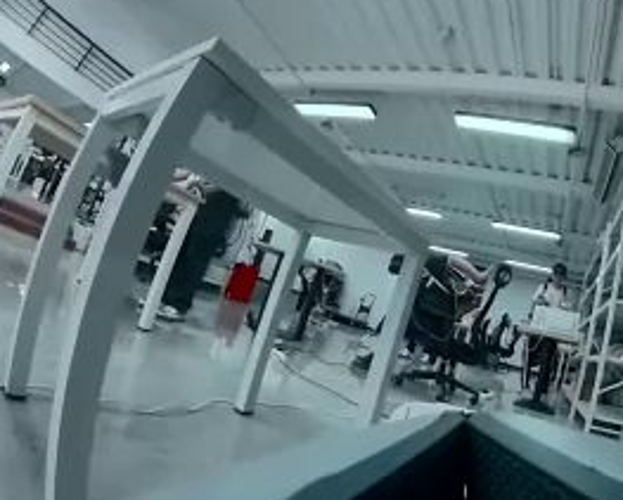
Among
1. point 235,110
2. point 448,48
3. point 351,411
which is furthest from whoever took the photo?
point 448,48

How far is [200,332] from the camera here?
245.4 cm

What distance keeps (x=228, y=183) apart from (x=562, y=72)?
2.852 metres

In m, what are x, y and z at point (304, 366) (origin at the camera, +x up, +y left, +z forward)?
(-0.747, 0.069, 2.365)

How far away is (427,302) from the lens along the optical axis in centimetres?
254.0

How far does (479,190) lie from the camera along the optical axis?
14.873ft

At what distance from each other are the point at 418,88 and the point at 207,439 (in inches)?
129.89

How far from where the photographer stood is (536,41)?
217.3 cm

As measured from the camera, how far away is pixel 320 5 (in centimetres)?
302.2

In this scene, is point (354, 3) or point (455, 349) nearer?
point (455, 349)

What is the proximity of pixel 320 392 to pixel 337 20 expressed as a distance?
3.148 meters

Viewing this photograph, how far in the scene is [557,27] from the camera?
193.8cm

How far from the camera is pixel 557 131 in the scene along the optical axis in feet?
8.187

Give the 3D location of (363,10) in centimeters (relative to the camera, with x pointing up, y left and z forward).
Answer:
(210.0, -31.6, 283.8)

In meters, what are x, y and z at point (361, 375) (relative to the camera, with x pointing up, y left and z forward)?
(-0.907, -0.319, 2.546)

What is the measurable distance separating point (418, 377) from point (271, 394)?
5.251ft

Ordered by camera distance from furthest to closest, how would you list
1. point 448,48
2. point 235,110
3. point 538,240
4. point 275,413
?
point 538,240 > point 448,48 > point 275,413 > point 235,110

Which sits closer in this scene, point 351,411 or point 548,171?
point 351,411

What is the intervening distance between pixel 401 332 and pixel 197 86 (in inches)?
30.47

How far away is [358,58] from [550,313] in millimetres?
3237

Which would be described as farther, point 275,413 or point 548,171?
point 548,171

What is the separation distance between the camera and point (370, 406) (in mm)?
941

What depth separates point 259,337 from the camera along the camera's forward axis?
130.3cm
